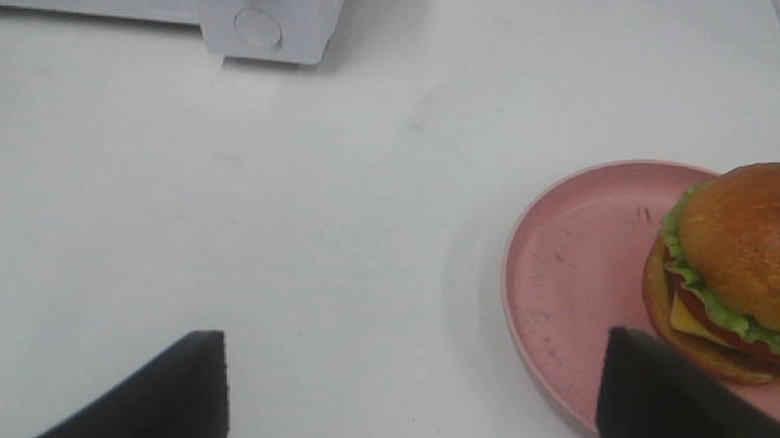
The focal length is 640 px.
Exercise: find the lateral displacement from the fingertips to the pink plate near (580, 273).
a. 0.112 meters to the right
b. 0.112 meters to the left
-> a. 0.112 meters to the right
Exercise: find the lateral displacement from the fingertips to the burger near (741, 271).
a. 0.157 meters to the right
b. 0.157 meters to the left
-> a. 0.157 meters to the right
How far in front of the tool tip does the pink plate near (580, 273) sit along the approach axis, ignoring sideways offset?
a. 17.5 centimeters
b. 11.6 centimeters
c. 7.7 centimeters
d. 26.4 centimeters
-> d. 26.4 centimeters
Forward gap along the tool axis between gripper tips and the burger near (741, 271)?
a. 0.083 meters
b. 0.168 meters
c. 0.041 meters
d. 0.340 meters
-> b. 0.168 meters
